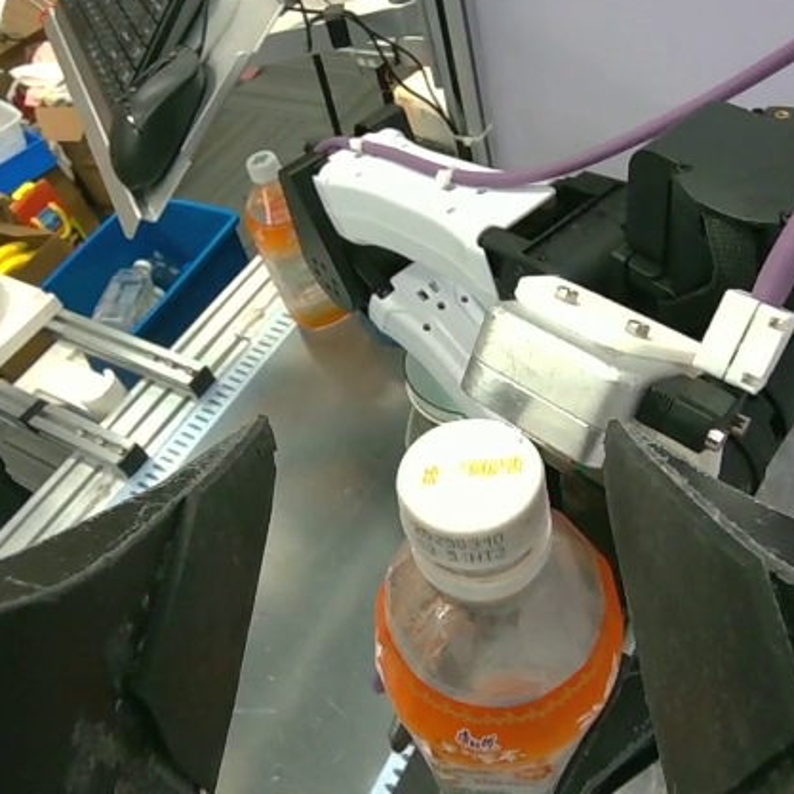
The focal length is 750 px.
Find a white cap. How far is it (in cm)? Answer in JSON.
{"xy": [473, 478], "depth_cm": 14.5}
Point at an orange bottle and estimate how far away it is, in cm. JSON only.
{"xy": [269, 221], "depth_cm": 73.3}
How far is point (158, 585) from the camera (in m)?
0.09
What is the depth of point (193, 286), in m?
1.51
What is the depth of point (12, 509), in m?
0.88
